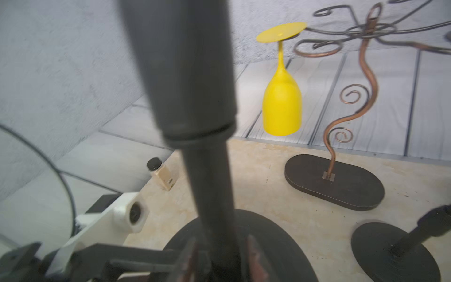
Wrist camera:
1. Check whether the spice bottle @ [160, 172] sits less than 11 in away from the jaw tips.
Nope.
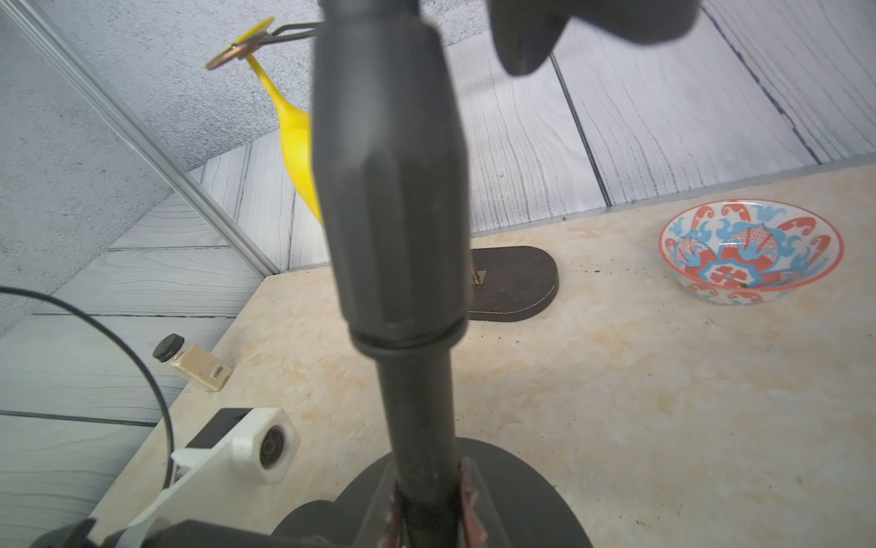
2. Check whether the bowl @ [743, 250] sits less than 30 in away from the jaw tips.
Yep.
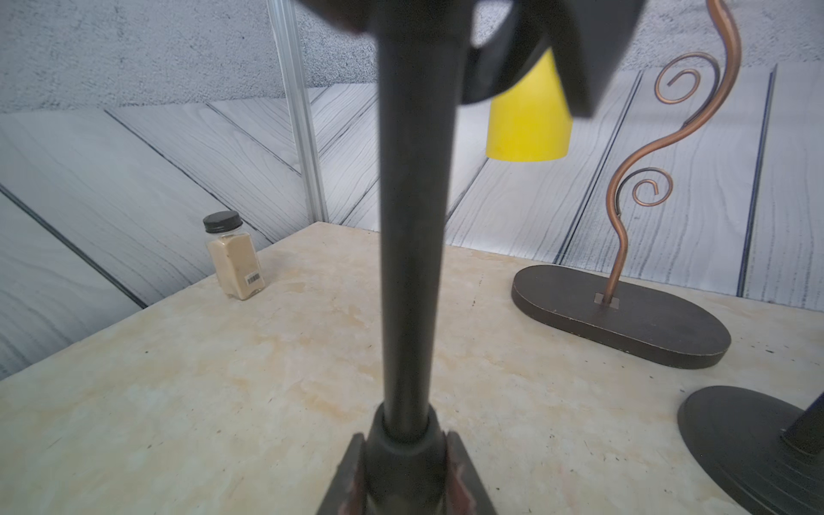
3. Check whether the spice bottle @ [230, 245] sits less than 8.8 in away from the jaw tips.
Nope.
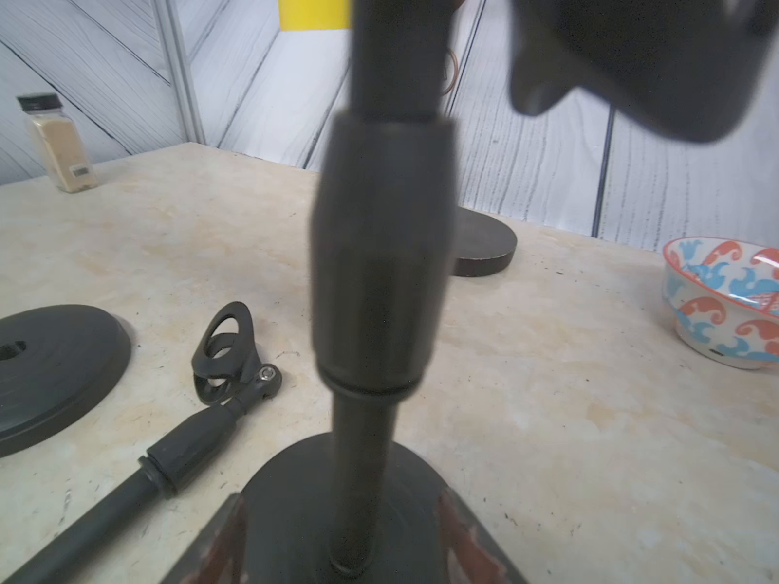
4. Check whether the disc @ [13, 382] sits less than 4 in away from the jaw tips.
Nope.
